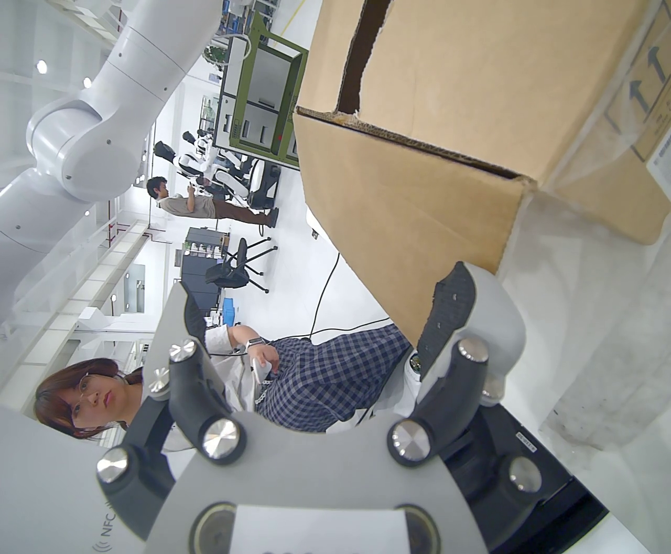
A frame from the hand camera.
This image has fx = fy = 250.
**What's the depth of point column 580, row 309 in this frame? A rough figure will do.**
The camera is 0.17 meters from point column 580, row 309.

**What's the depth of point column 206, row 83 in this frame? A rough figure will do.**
The camera is 4.63 meters from point column 206, row 83.

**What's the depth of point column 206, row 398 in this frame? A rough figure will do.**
The camera is 0.07 meters from point column 206, row 398.

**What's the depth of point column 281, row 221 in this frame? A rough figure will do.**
The camera is 3.08 meters from point column 281, row 221.

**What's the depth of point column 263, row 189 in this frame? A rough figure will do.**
The camera is 3.29 meters from point column 263, row 189.

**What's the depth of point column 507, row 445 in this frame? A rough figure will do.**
The camera is 0.07 meters from point column 507, row 445.

